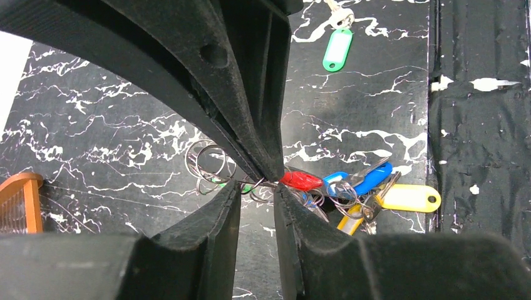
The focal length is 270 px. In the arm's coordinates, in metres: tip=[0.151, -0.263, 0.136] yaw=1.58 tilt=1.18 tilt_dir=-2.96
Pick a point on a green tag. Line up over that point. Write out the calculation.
Green tag: pixel (338, 47)
Spot straight below the gripper: (306, 202)
Offset right in the image: about 0.041 m
Offset up in the image: about 0.157 m
Image right, in the arm's axes = (cos(yaw), sin(yaw)) = (cos(1.58), sin(1.58)) = (-0.009, 1.000)
Image up, in the arm's axes = (-sin(yaw), cos(yaw)) = (-1.000, -0.009)
Move = offset right * image right + offset up * image up = 0.041 * (-0.009, 1.000) + 0.157 * (-1.000, -0.009) = (-0.157, 0.040) m
Goal = tip + move = (0.151, -0.263) + (-0.157, 0.040) = (-0.006, -0.223) m
Distance to move = sqrt((-0.157)^2 + 0.040^2) = 0.162 m
Lined up already (within 0.02 m)? 0.162 >= 0.02, so no
